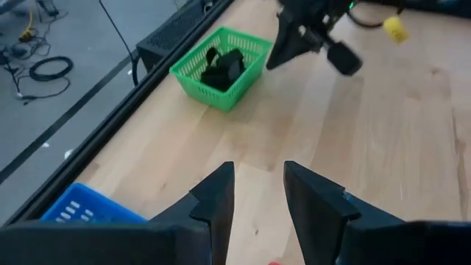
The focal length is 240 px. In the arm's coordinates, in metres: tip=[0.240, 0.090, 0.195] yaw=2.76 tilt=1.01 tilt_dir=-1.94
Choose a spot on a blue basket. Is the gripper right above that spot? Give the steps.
Blue basket: pixel (82, 205)
Where the gripper would land: (251, 261)
Error right in the image ≈ -0.198 m
Error up in the image ≈ 0.054 m
Image right, in the arm's axes = (cos(yaw), sin(yaw)) = (cos(2.76), sin(2.76)) = (-0.928, 0.372)
Image up, in the arm's axes = (-sin(yaw), cos(yaw)) = (-0.372, -0.928)
Move = error right × image right + error up × image up = -0.198 × (-0.928, 0.372) + 0.054 × (-0.372, -0.928) = (0.164, -0.124) m
New position = tip + move = (0.240, 0.090) + (0.164, -0.124) = (0.404, -0.034) m
Length of the move = √(0.164² + (-0.124)²) = 0.206 m
Lined up (within 0.02 m)? 0.206 ≥ 0.02, so no
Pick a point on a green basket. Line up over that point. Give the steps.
Green basket: pixel (226, 39)
Where the gripper would land: (251, 261)
Error right in the image ≈ -0.036 m
Error up in the image ≈ 0.376 m
Image right, in the arm's axes = (cos(yaw), sin(yaw)) = (cos(2.76), sin(2.76)) = (-0.928, 0.372)
Image up, in the arm's axes = (-sin(yaw), cos(yaw)) = (-0.372, -0.928)
Move = error right × image right + error up × image up = -0.036 × (-0.928, 0.372) + 0.376 × (-0.372, -0.928) = (-0.106, -0.362) m
New position = tip + move = (0.240, 0.090) + (-0.106, -0.362) = (0.134, -0.272) m
Length of the move = √((-0.106)² + (-0.362)²) = 0.377 m
Lined up before moving (within 0.02 m)? 0.377 ≥ 0.02, so no
